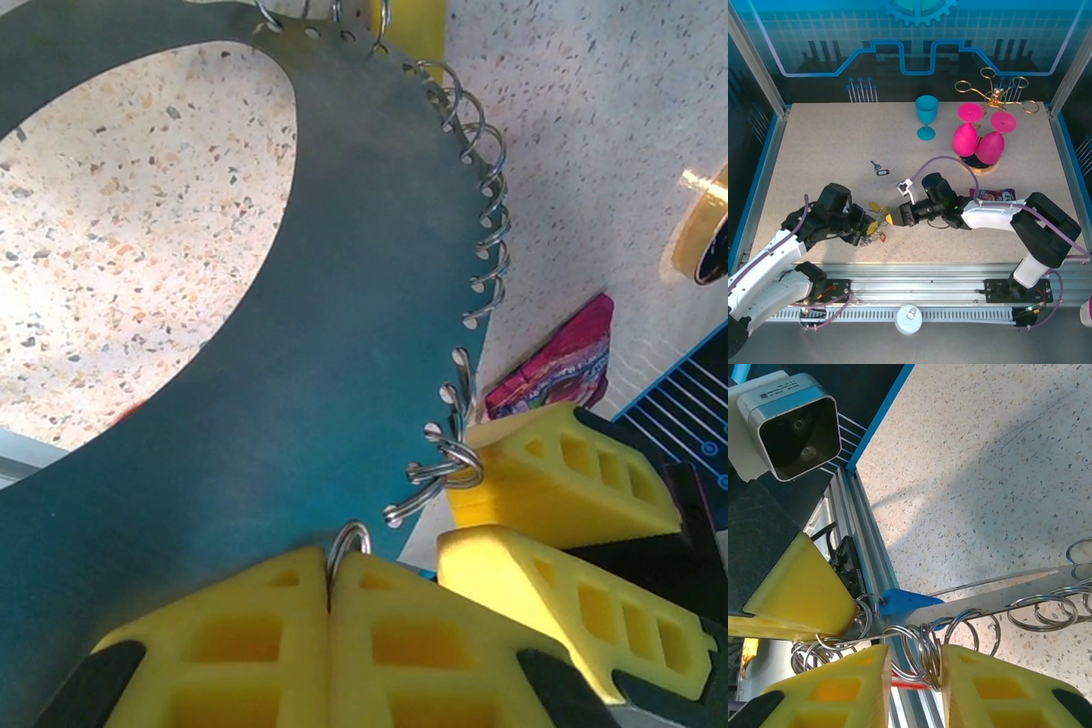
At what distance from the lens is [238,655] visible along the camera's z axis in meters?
0.071

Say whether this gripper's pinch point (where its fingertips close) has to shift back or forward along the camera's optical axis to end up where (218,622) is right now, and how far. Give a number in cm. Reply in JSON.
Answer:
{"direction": "back", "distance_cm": 2.3}

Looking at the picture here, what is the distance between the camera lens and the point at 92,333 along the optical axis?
0.600 feet

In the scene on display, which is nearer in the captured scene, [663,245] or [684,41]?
[684,41]

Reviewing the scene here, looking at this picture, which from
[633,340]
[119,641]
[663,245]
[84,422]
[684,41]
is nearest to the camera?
[119,641]

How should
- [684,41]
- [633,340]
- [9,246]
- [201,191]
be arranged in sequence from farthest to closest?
[633,340], [684,41], [201,191], [9,246]

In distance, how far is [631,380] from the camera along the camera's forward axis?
0.669m

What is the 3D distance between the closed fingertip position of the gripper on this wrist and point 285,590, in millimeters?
20

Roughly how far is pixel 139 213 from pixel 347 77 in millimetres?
72

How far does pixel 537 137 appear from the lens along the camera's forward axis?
258 mm

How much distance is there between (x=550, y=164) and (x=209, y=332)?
0.176m

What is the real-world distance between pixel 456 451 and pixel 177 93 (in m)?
0.114

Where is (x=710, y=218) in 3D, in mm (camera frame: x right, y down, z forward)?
(237, -100, 420)

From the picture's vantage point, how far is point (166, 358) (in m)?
0.210

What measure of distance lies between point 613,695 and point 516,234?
23.1 centimetres

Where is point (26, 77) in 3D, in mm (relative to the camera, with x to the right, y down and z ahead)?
(-74, -62, 122)

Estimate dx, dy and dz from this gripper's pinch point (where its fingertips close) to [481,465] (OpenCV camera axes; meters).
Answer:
(0.031, -0.012, 0.037)

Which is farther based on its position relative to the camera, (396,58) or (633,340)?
(633,340)

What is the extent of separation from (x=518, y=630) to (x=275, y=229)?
0.160 m

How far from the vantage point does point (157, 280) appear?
18.4 cm

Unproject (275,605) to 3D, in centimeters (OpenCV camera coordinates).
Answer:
(-1.1, 3.0, 7.1)

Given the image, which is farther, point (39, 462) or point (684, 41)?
point (684, 41)

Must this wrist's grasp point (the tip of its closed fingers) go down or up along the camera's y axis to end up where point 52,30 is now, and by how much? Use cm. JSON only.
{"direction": "up", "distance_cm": 10.6}

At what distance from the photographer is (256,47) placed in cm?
15.2

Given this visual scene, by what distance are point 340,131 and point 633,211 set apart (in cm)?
25.7

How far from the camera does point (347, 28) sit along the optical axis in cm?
16.4

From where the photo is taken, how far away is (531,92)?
234 mm
